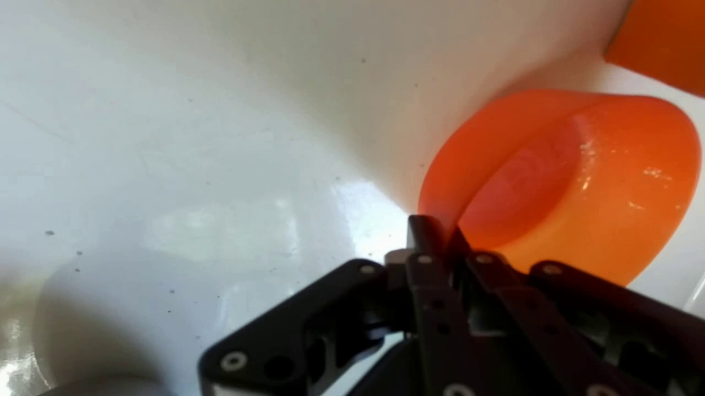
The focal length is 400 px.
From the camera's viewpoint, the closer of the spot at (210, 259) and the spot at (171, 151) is the spot at (171, 151).
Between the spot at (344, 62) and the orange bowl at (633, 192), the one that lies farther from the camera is the orange bowl at (633, 192).
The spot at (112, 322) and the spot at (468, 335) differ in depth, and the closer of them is the spot at (468, 335).
